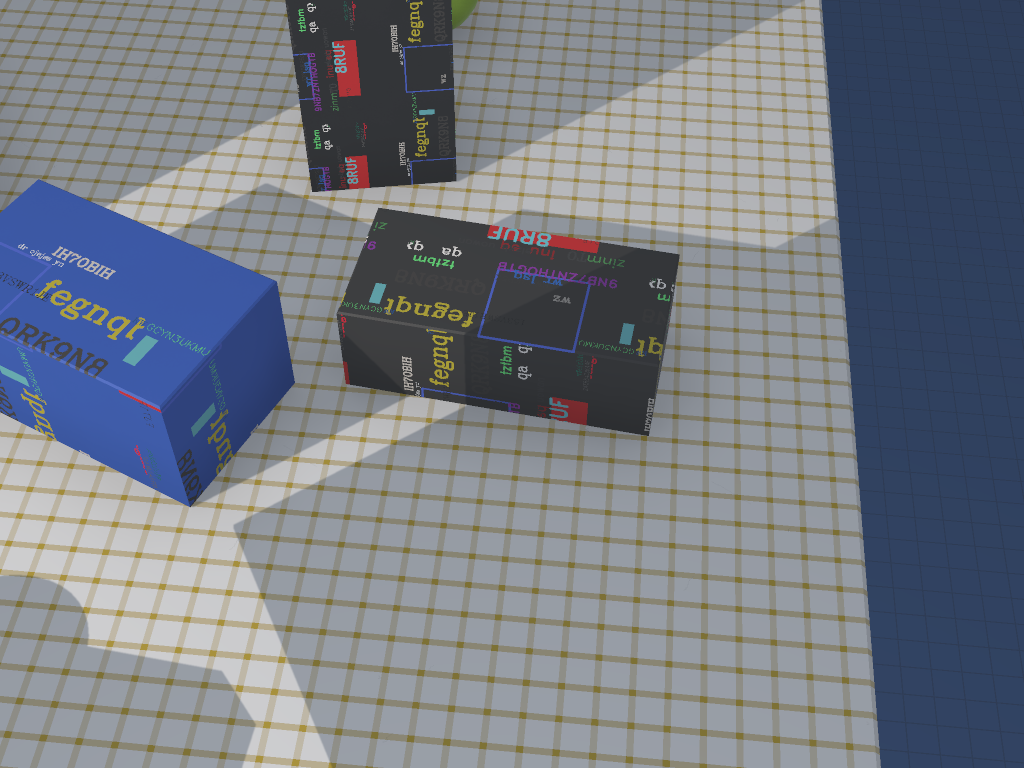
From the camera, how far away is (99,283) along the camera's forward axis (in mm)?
544

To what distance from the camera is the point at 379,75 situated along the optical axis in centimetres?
62.4

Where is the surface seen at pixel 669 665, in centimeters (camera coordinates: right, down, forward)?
(5.9, 10.6, 51.3)

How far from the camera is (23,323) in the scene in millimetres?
530

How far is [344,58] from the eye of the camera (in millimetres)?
615

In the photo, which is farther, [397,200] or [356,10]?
[397,200]

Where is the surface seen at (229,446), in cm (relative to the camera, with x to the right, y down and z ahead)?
(-11.7, 2.6, 56.5)

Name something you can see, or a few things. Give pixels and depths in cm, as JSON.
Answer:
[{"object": "box", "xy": [134, 342], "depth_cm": 52.5}]

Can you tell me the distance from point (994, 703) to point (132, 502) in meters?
0.93

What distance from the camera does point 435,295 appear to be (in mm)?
567

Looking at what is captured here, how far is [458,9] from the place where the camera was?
2.380 ft

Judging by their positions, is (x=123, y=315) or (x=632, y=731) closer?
(x=632, y=731)

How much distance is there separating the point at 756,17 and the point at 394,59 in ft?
0.82

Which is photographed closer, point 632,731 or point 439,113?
point 632,731

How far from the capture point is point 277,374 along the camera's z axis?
1.899 ft

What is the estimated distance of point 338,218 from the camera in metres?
0.66

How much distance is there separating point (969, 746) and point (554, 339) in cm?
83.6

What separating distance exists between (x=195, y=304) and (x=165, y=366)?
33 mm
